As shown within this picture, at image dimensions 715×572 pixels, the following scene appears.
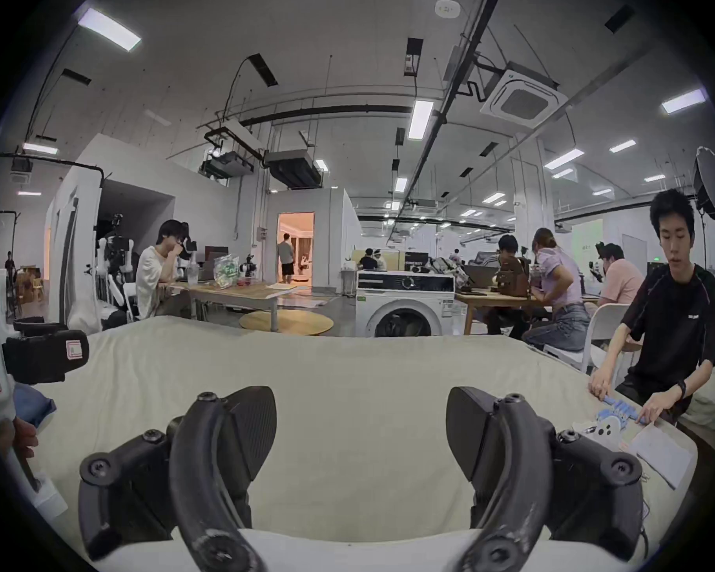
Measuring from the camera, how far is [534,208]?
4.81 m

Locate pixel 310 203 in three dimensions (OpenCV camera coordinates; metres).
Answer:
(-1.355, -2.391, 6.139)

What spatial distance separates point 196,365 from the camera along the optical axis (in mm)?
546

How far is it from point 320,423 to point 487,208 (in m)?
9.09

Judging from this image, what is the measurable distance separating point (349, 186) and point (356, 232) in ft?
6.19

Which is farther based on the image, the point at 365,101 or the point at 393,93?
the point at 365,101

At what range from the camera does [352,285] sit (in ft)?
20.83

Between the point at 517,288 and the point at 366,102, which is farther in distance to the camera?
the point at 366,102

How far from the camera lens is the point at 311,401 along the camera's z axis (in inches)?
18.45

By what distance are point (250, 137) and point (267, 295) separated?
4.27m

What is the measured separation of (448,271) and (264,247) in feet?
19.38

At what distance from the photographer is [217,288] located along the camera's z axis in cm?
111.8

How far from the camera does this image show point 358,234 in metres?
7.88

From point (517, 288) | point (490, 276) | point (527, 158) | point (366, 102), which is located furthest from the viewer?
point (527, 158)

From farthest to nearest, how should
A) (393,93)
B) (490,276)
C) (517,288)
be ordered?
(393,93)
(490,276)
(517,288)

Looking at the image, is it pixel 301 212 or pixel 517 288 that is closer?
pixel 517 288

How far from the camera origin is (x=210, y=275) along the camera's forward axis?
1362mm

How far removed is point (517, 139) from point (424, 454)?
313.85 inches

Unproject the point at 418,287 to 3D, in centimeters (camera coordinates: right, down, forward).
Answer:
(35.1, 0.7, 125.6)

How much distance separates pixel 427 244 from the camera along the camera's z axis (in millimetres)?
7708

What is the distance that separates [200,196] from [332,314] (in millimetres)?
4371

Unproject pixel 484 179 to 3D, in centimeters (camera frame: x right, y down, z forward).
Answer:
(468.1, -394.9, 681.6)

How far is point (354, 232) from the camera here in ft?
25.52
